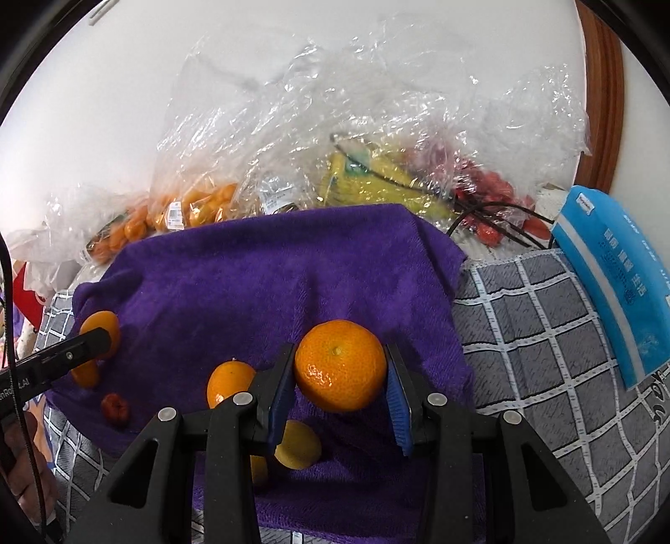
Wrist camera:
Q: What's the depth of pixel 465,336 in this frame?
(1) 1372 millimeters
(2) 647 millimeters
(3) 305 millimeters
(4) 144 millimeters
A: (4)
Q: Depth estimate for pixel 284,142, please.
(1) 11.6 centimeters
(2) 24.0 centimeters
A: (2)
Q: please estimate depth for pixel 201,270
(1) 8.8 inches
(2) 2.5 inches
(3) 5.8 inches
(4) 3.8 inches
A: (1)
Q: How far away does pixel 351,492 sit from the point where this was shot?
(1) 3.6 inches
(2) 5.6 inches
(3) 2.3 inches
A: (1)
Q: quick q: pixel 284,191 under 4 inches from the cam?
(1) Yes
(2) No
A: (2)
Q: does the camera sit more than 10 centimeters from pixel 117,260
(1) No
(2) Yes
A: (2)
